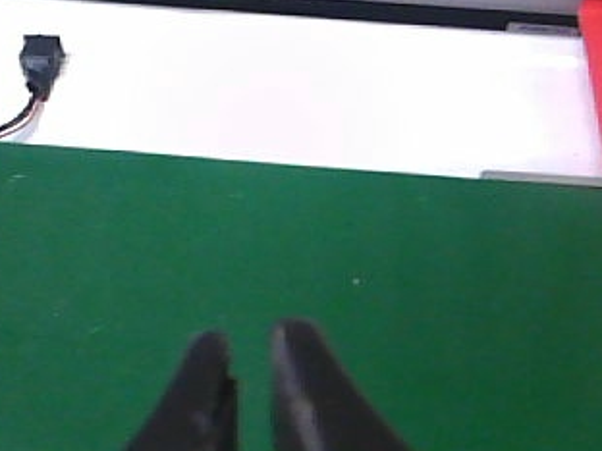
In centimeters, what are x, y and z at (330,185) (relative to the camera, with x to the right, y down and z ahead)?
(1.2, -1.6, 37.5)

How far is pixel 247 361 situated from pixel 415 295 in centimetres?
6.5

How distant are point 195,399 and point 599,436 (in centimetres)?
25.0

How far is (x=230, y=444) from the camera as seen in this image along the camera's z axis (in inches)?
4.42

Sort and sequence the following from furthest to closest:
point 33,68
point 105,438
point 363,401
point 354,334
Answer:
point 33,68 > point 354,334 > point 105,438 > point 363,401

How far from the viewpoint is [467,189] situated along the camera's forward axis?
1.232 feet

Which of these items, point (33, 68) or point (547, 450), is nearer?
point (547, 450)

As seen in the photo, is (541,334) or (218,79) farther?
(218,79)

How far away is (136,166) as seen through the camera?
37.8 cm

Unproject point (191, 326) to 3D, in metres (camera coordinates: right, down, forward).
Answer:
(-0.038, 0.036, 0.337)

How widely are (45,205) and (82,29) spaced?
198 millimetres

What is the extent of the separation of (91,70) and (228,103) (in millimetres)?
81

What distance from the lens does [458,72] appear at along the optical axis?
518 millimetres

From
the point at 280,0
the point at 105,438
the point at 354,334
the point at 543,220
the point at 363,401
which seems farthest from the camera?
the point at 280,0

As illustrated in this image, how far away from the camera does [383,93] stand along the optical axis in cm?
50.6

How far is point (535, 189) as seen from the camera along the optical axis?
0.376m

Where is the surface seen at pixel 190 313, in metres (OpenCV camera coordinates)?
(-0.040, 0.031, 0.340)

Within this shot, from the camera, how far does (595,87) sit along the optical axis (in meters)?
0.471

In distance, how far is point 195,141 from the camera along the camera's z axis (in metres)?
0.482

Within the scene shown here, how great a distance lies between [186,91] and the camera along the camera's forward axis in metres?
0.504

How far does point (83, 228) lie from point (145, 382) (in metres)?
0.071

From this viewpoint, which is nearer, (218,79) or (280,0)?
(218,79)

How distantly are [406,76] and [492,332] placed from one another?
21.1 cm
